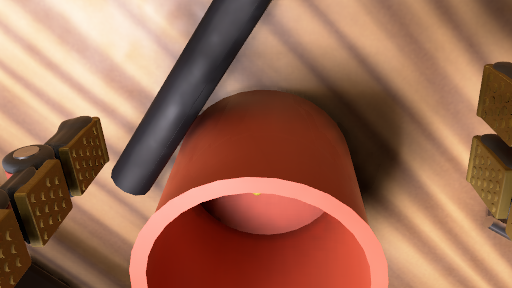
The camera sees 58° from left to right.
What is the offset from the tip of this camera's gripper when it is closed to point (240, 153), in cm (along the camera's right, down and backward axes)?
(-1.7, 0.9, -2.8)

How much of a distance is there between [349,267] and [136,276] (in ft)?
0.339

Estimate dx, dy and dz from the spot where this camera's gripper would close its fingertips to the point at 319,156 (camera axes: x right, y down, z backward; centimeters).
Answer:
(1.8, 1.0, -3.8)

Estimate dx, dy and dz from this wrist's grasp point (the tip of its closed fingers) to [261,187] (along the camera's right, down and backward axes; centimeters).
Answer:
(-0.8, 2.1, -0.6)

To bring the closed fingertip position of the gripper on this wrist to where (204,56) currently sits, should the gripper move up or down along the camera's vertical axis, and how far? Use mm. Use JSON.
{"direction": "up", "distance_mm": 39}

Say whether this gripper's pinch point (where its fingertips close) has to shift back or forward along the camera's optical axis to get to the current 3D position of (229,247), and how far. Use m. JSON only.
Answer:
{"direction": "forward", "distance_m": 0.116}

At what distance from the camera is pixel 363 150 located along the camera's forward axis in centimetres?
27.9

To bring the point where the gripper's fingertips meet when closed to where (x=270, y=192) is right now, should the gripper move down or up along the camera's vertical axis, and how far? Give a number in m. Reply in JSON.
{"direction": "down", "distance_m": 0.023}

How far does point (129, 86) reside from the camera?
0.266 meters

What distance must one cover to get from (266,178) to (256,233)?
0.137 metres

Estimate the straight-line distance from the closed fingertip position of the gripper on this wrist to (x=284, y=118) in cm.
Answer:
6.0

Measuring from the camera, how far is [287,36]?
24.8cm

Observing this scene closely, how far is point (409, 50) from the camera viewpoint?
24.9 cm

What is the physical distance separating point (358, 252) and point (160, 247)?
95 millimetres

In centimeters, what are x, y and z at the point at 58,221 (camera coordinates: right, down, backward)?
(-5.9, 2.3, -13.9)

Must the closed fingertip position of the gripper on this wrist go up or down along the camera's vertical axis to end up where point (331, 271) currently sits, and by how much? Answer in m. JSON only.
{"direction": "down", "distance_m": 0.073}

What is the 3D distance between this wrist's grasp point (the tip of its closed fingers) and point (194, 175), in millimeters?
48

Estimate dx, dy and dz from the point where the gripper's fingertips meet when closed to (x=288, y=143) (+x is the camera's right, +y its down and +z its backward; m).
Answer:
(0.004, 0.005, -0.038)

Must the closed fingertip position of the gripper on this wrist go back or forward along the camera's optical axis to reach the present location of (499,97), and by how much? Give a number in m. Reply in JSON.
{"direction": "back", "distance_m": 0.027}

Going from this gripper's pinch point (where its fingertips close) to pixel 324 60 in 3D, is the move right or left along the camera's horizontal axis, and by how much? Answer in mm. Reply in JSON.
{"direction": "right", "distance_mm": 27}
